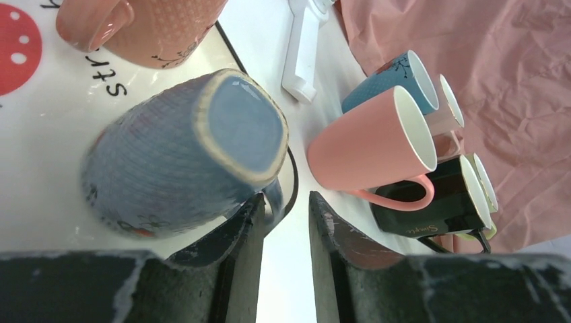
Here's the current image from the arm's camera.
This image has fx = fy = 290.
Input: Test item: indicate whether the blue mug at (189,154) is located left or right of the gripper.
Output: Left.
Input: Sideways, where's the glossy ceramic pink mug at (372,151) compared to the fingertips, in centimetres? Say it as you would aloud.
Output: Right by seven centimetres.
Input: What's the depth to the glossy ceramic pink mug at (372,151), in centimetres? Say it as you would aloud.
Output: Twenty-four centimetres.
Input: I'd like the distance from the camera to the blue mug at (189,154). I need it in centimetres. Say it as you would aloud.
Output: Ten centimetres.
